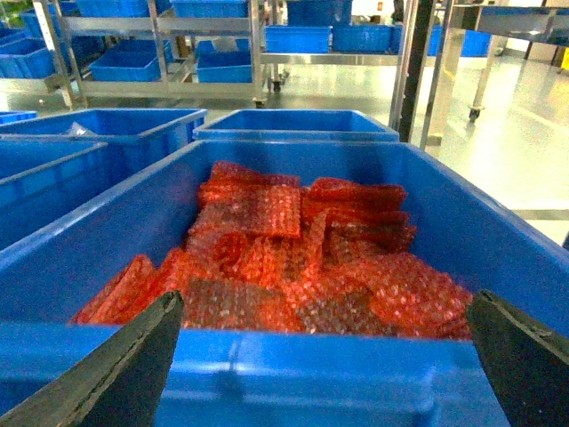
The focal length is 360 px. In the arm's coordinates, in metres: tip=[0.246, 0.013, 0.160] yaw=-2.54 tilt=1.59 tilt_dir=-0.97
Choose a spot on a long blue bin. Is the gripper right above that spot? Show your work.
Long blue bin: pixel (232, 378)
Where the gripper would land: (316, 409)
Error right in the image ~ -0.031 m
Error up in the image ~ 0.008 m
Image right, in the arm's axes = (cos(yaw), sin(yaw)) = (cos(-2.54), sin(-2.54)) = (-0.824, -0.566)
Image up, in the arm's axes = (-sin(yaw), cos(yaw)) = (0.566, -0.824)
Move = error right * image right + error up * image up = -0.031 * (-0.824, -0.566) + 0.008 * (0.566, -0.824) = (0.030, 0.011) m
Goal = tip + move = (0.246, 0.013) + (0.030, 0.011) = (0.276, 0.024) m
Length of the move = sqrt(0.030**2 + 0.011**2) = 0.032 m
Lined up (within 0.02 m)? 0.032 >= 0.02, so no
